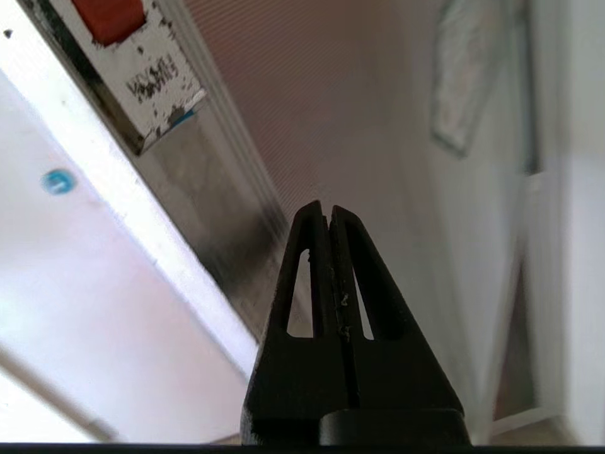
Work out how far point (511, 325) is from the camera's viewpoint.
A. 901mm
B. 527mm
A
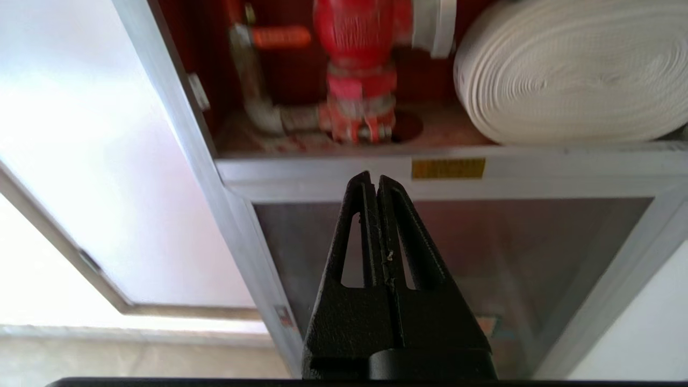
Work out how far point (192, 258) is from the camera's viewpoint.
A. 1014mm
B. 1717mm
A
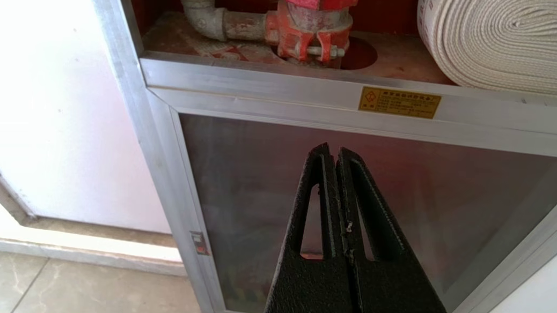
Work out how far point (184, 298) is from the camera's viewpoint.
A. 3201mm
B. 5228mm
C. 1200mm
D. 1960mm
C
